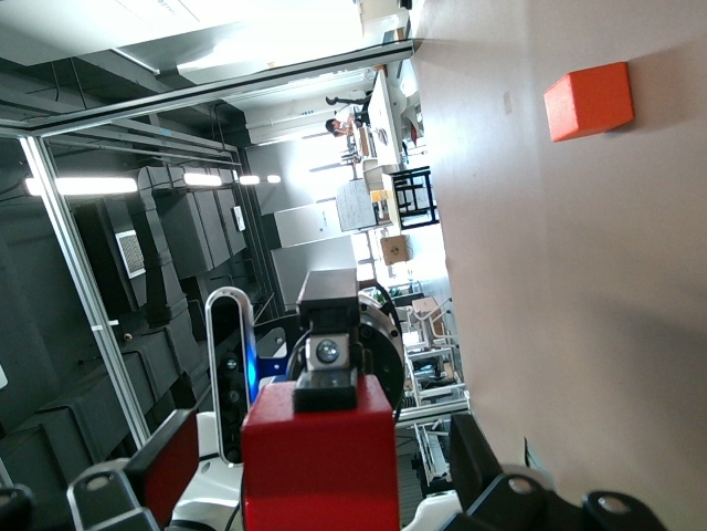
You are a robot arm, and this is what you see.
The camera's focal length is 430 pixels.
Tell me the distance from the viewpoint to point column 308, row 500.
149 mm

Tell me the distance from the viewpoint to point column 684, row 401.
355 mm

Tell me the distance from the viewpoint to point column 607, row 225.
422 mm

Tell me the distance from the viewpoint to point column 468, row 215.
951 mm

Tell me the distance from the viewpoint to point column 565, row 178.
488 mm

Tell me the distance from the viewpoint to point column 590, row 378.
518 mm

